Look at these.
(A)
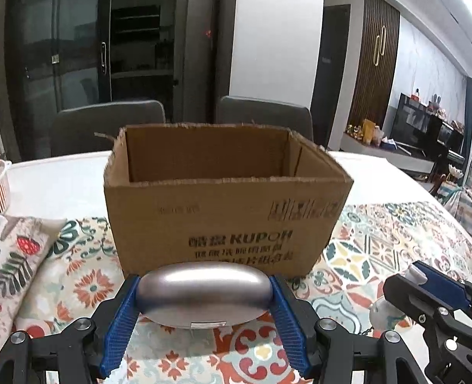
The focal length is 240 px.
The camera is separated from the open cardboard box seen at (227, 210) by 19 cm.
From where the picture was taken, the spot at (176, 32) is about 127 cm away.
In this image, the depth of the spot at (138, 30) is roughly 246 cm.
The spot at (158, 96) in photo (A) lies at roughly 292 cm from the camera.
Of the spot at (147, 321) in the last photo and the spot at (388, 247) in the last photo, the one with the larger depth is the spot at (388, 247) in the last photo.
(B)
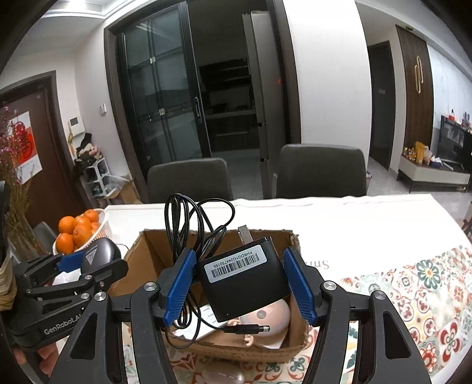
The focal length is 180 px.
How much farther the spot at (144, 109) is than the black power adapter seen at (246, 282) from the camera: 120 cm.
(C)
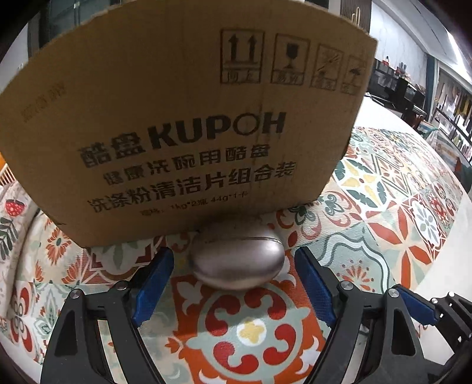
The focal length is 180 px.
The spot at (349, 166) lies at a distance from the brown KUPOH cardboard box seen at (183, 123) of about 22 cm.
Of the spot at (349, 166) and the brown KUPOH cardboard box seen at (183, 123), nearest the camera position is the brown KUPOH cardboard box seen at (183, 123).
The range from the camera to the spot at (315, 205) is 16 cm.
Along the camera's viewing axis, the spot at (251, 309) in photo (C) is 10 cm out.
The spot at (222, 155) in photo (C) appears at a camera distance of 9 cm.
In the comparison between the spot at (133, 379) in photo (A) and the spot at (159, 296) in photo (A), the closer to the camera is the spot at (159, 296) in photo (A).
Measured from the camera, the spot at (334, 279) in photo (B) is 30 cm away.
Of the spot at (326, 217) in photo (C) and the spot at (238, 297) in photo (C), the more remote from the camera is the spot at (326, 217) in photo (C).
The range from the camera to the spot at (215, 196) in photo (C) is 11 cm.
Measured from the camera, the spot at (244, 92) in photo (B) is 275 cm away.
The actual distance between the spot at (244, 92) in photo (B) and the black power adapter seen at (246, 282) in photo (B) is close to 331 cm.
